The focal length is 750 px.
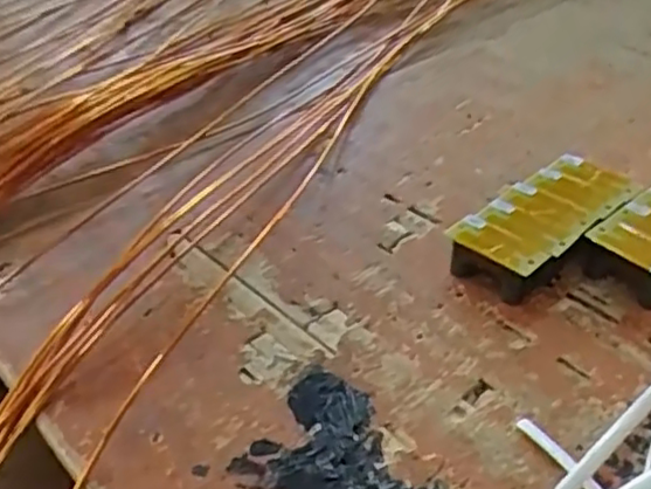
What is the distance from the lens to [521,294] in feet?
1.781

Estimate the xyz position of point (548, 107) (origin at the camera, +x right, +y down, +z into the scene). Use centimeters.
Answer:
(23.2, -14.3, 78.2)

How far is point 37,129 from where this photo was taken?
70.1 cm

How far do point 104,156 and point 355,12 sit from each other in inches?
17.17

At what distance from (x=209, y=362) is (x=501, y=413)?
0.191m

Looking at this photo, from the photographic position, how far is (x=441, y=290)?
55.4 cm

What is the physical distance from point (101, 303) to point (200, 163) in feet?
0.721

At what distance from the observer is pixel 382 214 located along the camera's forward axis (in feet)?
2.070

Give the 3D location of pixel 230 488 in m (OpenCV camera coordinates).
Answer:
(-0.053, 0.137, 0.425)

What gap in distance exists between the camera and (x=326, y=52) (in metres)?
0.913

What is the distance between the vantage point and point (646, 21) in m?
0.989

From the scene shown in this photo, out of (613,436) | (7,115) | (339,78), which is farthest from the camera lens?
(339,78)

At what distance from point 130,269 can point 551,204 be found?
32.4 centimetres

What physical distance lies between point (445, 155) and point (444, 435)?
33.4 centimetres

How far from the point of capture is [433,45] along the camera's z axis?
37.27 inches

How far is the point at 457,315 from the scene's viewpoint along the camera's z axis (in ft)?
1.750

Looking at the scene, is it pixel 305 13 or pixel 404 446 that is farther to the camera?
pixel 305 13

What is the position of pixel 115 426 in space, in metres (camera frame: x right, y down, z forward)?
(-0.128, 0.110, 0.458)

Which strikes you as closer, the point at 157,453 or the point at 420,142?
the point at 157,453

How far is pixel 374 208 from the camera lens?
635 millimetres

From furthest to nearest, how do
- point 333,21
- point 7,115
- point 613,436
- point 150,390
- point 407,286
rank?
1. point 333,21
2. point 7,115
3. point 407,286
4. point 150,390
5. point 613,436

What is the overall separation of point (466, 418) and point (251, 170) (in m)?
0.299

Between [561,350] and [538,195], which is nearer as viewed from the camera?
[561,350]
